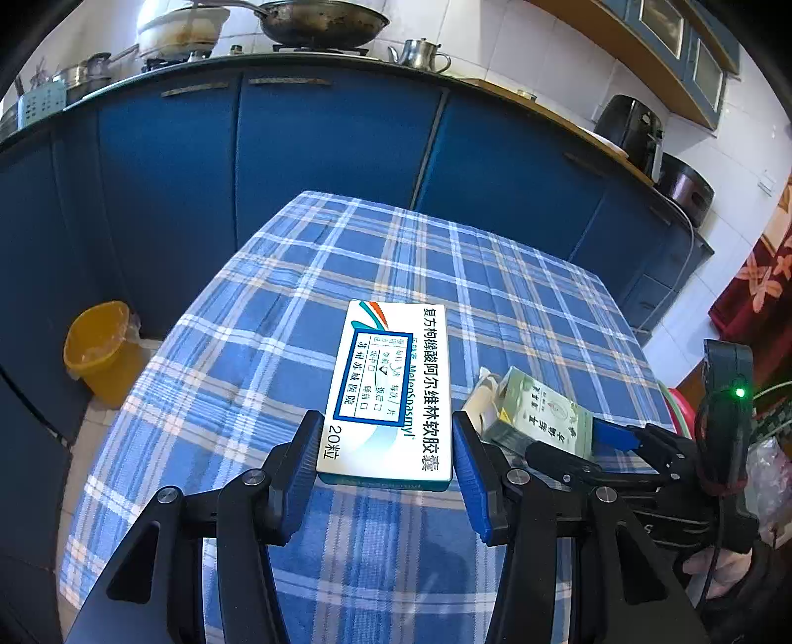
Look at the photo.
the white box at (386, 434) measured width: 4.8 cm.
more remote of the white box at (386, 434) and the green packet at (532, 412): The green packet.
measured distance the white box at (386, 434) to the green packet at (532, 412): 13.0 cm.
